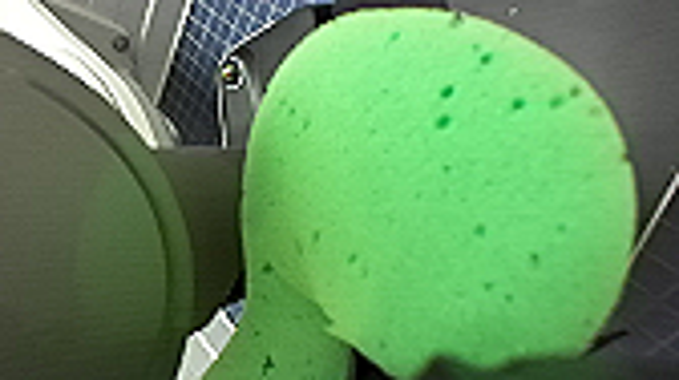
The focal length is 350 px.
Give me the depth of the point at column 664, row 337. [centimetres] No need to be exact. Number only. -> 57
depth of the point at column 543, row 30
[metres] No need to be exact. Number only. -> 0.36
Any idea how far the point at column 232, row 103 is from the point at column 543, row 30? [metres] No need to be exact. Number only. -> 0.48
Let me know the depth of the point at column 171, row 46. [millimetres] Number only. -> 1107
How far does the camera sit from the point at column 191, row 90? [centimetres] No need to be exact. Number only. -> 111
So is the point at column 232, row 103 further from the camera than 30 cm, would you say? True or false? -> True.
